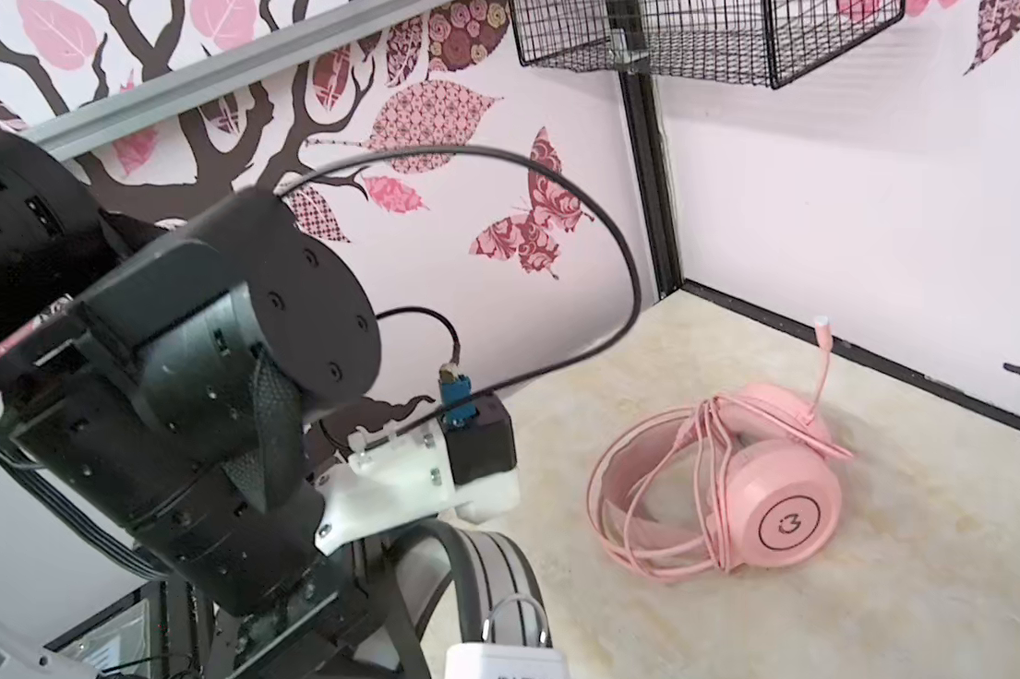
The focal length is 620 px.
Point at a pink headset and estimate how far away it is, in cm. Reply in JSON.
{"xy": [755, 493], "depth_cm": 47.4}
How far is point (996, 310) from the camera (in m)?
0.578
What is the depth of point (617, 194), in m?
0.880
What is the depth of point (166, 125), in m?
0.596
